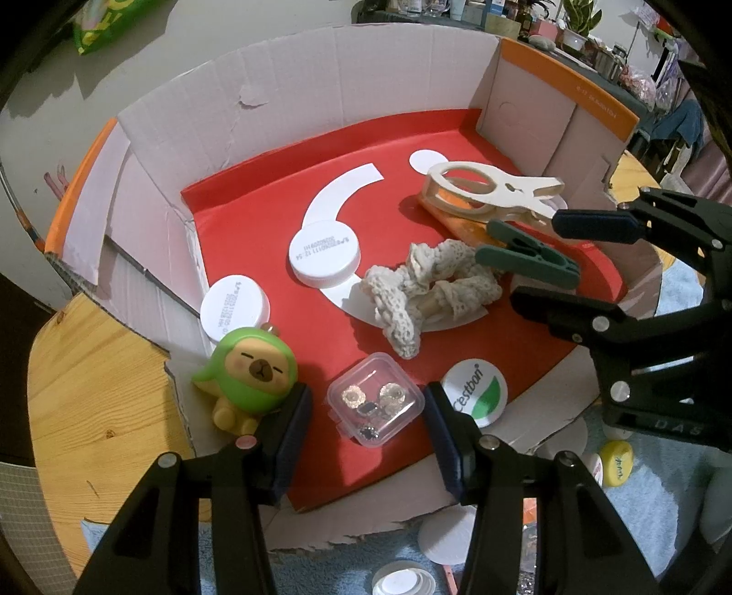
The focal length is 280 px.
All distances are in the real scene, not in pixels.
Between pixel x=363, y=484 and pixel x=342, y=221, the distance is one hundred forty-three millimetres.
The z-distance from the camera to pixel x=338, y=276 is one hundred forty-one millimetres.
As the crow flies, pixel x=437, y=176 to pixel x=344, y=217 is sixty-one millimetres.
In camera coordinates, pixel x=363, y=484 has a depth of one hundred fourteen millimetres.
